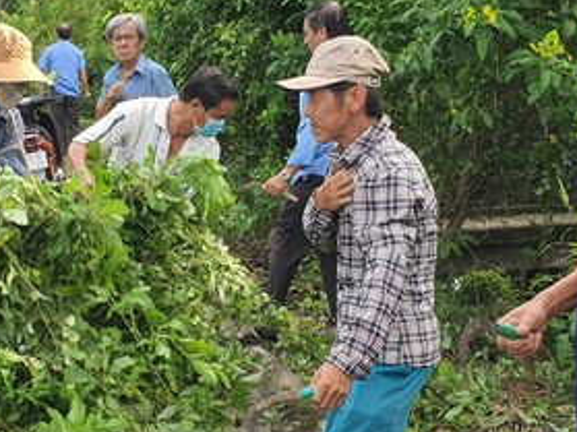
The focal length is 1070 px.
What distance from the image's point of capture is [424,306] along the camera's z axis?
11.8 ft

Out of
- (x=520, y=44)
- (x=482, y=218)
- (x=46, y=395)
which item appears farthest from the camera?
(x=482, y=218)

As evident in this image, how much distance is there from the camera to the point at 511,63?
18.3 feet

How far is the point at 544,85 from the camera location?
210 inches

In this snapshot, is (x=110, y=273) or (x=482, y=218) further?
(x=482, y=218)

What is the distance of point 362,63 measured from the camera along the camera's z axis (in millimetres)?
3497

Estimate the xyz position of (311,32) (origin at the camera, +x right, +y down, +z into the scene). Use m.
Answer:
(0.12, -1.02, 5.95)

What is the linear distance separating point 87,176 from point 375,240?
133 cm

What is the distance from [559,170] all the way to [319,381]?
3790 millimetres

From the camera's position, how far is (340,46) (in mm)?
3529

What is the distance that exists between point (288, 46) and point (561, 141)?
2.26m

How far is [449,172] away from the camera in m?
6.83

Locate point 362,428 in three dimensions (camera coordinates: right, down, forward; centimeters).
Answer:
(24, 69, 347)

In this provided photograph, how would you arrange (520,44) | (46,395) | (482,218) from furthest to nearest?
(482,218), (520,44), (46,395)

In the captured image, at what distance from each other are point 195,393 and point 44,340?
708 millimetres

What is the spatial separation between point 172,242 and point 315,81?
1341 mm

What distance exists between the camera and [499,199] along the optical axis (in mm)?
7412

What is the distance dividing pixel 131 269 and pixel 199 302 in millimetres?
388

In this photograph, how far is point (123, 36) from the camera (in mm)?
8129

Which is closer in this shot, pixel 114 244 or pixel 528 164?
pixel 114 244

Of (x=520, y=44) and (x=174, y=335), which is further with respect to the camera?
(x=520, y=44)

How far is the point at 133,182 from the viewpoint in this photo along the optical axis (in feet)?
14.4

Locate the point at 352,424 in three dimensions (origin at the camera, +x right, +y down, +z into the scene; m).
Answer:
(0.21, 0.68, 3.47)
